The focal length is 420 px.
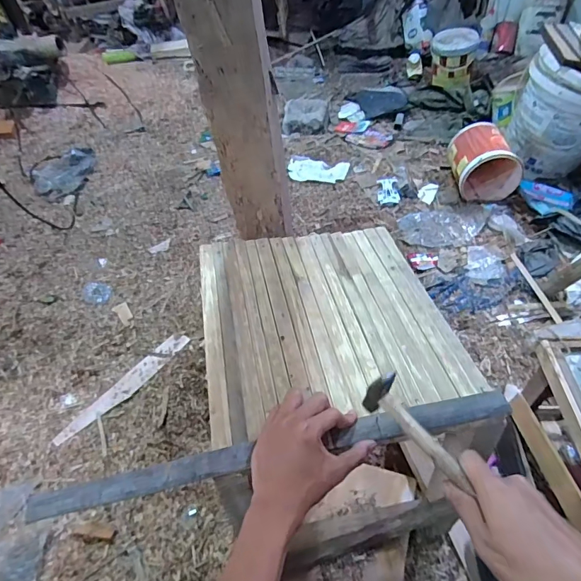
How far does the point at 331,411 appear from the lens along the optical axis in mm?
426

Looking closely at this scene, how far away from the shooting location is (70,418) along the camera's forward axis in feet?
2.949

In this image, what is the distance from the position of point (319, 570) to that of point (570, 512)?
1.305 feet

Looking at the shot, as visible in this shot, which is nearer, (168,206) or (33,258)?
(33,258)

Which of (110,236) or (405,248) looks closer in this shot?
(405,248)

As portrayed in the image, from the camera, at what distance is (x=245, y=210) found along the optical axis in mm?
776

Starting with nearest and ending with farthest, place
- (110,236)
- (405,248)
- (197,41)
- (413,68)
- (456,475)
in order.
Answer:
(456,475) < (197,41) < (405,248) < (110,236) < (413,68)

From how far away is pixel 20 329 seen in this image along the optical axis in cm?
106.7

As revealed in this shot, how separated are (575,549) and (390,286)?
405 mm

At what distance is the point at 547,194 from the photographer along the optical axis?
1.291m

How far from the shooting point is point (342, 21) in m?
2.160

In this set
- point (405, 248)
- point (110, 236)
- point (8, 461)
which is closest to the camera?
point (8, 461)

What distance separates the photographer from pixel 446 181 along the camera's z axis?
1.401m

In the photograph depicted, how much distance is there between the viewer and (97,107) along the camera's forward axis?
1874mm

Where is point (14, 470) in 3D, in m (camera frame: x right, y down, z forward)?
(-0.533, 0.350, 0.823)

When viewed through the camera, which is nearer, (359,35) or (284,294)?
(284,294)

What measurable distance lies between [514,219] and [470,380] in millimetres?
964

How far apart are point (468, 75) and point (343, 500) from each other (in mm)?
1793

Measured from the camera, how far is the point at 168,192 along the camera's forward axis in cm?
149.2

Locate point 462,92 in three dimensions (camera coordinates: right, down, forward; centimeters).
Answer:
(67.5, -77.6, 164.9)

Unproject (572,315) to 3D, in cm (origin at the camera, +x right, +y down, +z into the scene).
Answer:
(70.0, 6.2, 102.7)

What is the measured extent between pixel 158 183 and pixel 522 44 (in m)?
1.753

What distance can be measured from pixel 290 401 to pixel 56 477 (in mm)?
630
